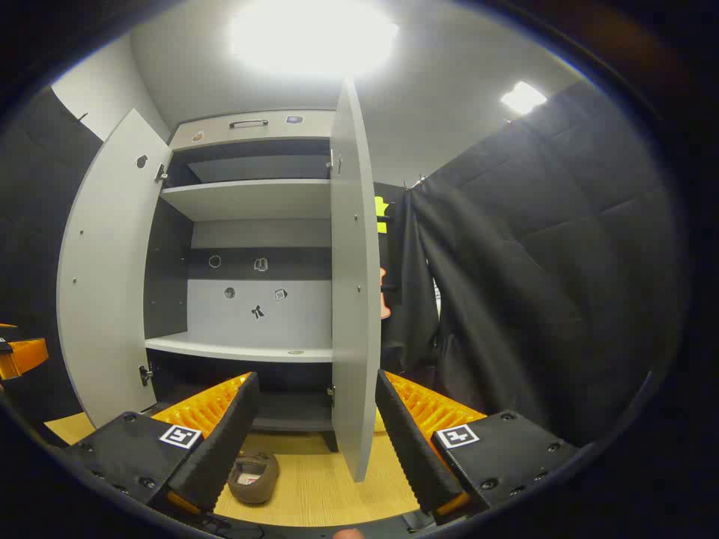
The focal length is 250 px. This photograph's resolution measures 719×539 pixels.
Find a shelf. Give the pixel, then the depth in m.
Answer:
(240,349), 0.492 m

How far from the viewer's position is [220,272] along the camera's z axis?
2.423 ft

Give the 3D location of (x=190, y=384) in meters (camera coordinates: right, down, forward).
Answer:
(-0.523, 0.426, 0.538)

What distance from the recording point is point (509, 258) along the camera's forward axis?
0.87 meters

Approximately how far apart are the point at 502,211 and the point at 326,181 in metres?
0.81

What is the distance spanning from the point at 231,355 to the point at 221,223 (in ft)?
1.91

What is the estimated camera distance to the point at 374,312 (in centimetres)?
23.1

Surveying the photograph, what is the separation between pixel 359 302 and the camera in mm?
266

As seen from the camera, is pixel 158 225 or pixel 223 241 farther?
pixel 223 241

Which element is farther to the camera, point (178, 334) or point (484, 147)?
point (484, 147)

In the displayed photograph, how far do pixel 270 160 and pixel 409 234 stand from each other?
40.78 inches

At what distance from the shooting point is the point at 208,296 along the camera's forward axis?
714mm

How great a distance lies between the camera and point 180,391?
0.46 metres

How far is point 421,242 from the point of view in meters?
1.47

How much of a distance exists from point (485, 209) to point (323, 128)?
33.30 inches

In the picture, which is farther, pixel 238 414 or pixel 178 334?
pixel 178 334

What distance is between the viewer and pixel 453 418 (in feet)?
0.27

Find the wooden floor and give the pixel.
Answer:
[318, 486]

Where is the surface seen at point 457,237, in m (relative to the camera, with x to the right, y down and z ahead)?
(0.530, -0.190, 1.190)

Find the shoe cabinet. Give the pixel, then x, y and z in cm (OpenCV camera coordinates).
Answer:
(257, 248), at (-35.7, -8.8, 78.4)
